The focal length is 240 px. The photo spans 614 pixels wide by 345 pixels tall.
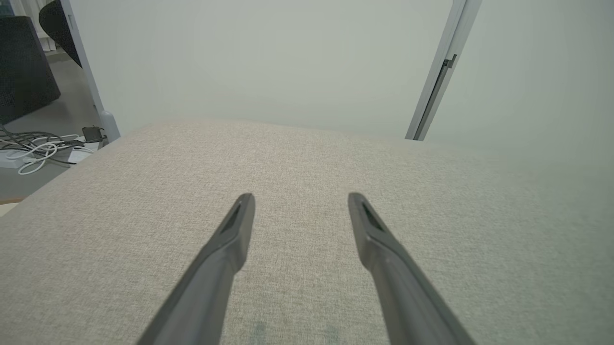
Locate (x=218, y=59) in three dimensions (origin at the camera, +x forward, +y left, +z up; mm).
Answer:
(641, 243, 340)

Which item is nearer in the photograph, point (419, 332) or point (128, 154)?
point (419, 332)

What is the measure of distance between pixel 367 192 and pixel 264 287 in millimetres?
158

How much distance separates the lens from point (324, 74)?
65.4 centimetres

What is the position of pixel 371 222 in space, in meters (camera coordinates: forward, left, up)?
(0.088, -0.024, -0.015)

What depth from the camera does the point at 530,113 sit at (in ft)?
2.24

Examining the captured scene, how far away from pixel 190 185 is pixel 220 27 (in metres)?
0.53

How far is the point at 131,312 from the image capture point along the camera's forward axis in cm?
15.6

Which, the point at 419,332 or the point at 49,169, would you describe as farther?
the point at 49,169

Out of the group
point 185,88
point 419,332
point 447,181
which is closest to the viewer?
point 419,332

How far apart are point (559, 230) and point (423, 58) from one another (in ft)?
1.75

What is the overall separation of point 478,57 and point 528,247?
0.61 meters

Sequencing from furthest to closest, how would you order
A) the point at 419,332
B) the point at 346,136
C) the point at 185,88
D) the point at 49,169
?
the point at 49,169
the point at 185,88
the point at 346,136
the point at 419,332

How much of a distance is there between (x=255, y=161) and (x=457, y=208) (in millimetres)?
254

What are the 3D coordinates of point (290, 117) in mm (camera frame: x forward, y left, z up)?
(729, 50, 203)

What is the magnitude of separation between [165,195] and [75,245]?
0.08 meters

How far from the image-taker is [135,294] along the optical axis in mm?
165

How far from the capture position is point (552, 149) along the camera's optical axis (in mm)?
739

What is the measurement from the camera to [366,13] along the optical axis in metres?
0.57

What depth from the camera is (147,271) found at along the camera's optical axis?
178mm

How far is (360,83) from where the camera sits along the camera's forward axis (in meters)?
0.66

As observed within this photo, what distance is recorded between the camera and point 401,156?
0.37 meters

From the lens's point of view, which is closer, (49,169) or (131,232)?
(131,232)
